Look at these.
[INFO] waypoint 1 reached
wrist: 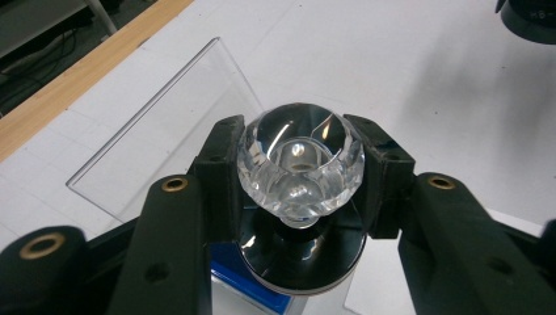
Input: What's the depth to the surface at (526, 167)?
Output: About 22.3 cm.
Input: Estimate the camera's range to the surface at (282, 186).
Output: About 8.6 cm.
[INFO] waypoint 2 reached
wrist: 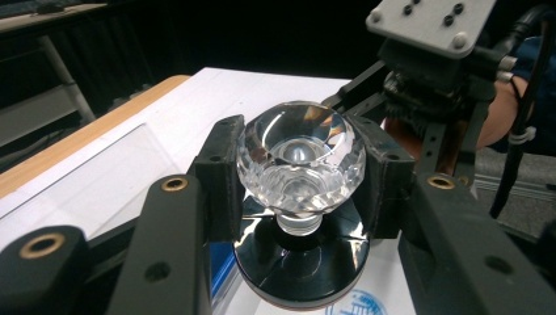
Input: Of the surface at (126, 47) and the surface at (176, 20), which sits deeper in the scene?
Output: The surface at (126, 47).
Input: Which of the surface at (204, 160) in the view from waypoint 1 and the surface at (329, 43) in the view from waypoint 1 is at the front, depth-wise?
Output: The surface at (204, 160) in the view from waypoint 1.
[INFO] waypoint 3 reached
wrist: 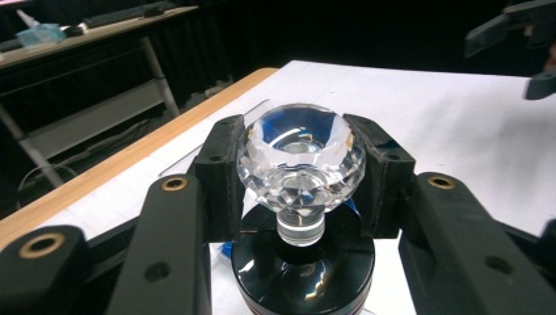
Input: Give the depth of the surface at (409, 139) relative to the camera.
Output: About 35.8 cm.
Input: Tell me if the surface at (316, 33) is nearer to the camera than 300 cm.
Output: Yes.
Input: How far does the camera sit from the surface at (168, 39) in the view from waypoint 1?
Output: About 37.6 cm.
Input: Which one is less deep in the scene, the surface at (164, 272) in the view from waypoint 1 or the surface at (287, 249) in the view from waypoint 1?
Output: The surface at (164, 272) in the view from waypoint 1.
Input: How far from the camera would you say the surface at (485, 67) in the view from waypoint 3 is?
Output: About 74.9 cm.
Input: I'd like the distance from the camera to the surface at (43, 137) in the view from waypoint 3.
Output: About 135.6 cm.
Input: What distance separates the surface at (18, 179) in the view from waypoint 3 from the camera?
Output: About 131.9 cm.
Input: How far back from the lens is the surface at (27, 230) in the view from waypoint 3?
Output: About 33.2 cm.
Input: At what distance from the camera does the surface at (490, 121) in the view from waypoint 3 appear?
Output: About 36.5 cm.
